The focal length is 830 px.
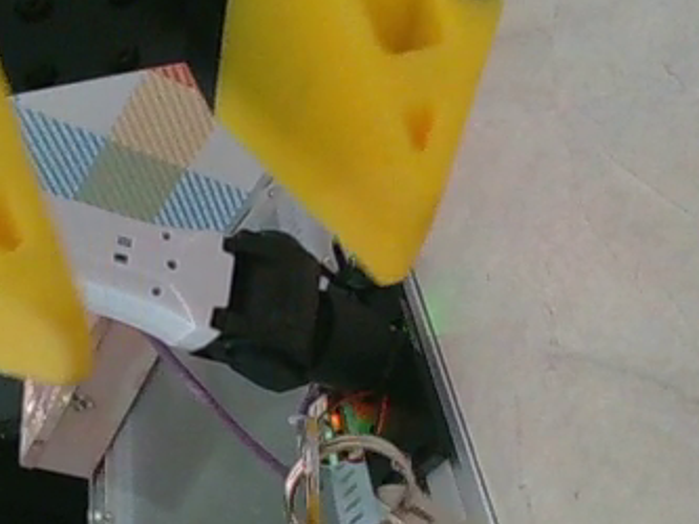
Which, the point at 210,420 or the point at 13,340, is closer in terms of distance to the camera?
the point at 13,340

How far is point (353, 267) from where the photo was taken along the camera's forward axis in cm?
64.1

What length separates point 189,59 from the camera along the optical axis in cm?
15.7

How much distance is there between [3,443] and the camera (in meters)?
2.714

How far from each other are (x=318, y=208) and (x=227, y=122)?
3.4 cm

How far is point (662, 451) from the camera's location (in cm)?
38.9

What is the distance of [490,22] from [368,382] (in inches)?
17.89

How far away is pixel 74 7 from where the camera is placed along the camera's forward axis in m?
0.141

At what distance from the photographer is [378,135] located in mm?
102

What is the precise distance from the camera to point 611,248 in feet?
1.487

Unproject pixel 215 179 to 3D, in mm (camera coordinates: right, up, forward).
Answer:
(-137, 84, 833)

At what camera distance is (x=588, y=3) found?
0.529 m

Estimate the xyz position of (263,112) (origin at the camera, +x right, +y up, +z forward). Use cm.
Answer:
(-1.4, 2.4, 13.1)

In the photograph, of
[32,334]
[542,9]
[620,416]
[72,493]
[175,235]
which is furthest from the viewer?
[72,493]

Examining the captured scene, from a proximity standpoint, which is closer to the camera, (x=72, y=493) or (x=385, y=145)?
(x=385, y=145)

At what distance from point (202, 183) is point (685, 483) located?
576 mm

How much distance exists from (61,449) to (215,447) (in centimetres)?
31.6

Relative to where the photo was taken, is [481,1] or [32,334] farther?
[481,1]

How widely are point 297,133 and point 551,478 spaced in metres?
0.360

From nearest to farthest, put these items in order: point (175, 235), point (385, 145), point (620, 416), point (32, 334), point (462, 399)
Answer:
point (32, 334)
point (385, 145)
point (620, 416)
point (175, 235)
point (462, 399)

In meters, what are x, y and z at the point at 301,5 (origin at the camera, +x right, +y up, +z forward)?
(-0.007, 0.034, 0.111)

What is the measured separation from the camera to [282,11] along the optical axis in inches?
4.57

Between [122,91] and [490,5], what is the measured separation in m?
0.684
